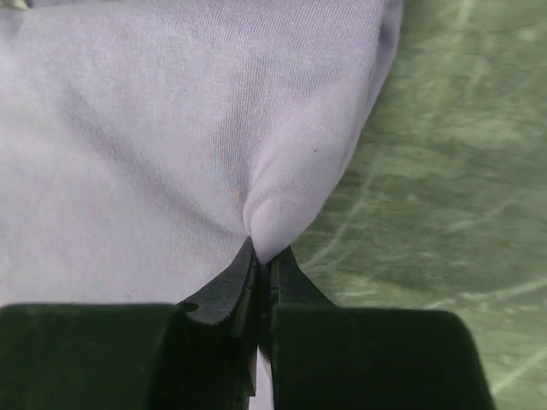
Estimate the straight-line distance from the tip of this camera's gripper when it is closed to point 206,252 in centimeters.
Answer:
3.1

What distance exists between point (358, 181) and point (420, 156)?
2.4cm

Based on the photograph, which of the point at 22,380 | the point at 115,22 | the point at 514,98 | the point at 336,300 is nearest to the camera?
the point at 22,380

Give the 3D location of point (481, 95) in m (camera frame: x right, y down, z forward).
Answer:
(0.064, -0.034, 0.106)

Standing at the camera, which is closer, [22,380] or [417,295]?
[22,380]

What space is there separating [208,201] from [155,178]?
0.091 feet

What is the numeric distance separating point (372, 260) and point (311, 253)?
0.086ft

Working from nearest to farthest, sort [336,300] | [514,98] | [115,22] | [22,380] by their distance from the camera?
[22,380] < [514,98] < [115,22] < [336,300]

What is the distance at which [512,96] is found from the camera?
10.4 centimetres

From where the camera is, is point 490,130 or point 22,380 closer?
point 22,380

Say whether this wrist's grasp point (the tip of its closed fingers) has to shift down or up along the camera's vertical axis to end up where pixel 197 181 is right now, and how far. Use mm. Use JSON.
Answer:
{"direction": "up", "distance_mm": 28}

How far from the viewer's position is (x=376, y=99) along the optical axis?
11.5 cm

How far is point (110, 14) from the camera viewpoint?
0.123m

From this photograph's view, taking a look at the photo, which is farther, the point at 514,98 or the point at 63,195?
the point at 63,195

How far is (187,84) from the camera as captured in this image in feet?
0.415

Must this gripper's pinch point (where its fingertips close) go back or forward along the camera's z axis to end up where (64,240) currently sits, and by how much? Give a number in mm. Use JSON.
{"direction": "forward", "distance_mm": 36}

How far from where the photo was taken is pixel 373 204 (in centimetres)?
13.2

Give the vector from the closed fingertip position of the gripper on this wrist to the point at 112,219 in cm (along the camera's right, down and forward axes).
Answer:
(-7.9, -1.1, 1.9)

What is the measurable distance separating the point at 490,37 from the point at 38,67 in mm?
170

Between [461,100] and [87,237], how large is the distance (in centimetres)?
18.5

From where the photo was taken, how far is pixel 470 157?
4.50 inches

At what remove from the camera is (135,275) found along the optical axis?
0.180 m

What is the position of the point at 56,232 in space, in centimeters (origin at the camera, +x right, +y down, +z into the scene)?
(-12.4, 1.6, 18.5)

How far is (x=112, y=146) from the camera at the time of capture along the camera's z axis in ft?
0.487

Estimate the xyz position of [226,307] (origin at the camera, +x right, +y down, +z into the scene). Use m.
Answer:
(-0.012, 0.023, 0.075)

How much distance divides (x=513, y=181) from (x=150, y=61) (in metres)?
0.138

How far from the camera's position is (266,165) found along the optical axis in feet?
0.418
